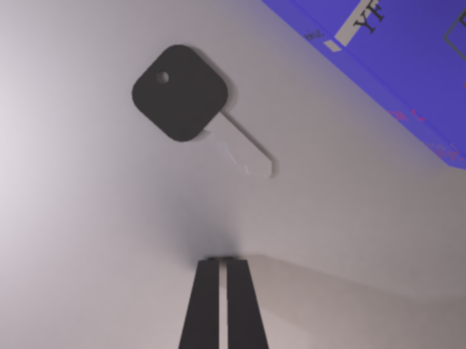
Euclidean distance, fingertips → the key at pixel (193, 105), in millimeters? 57
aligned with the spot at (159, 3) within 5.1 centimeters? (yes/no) no
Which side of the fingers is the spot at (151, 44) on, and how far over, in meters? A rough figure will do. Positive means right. -0.02
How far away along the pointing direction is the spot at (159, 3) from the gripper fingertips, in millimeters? 25
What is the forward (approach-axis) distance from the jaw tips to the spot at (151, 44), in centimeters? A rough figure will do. 2
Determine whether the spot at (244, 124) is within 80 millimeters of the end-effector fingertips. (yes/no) yes
